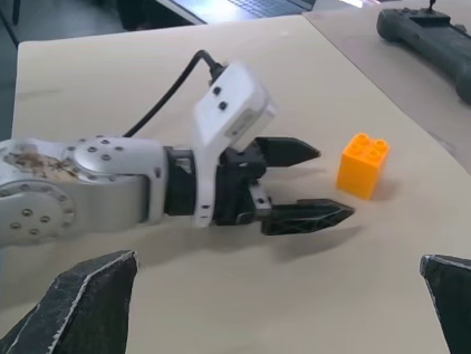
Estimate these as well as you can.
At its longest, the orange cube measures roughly 47 millimeters.
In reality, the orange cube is 33 millimeters wide.
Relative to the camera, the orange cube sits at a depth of 353 millimeters.
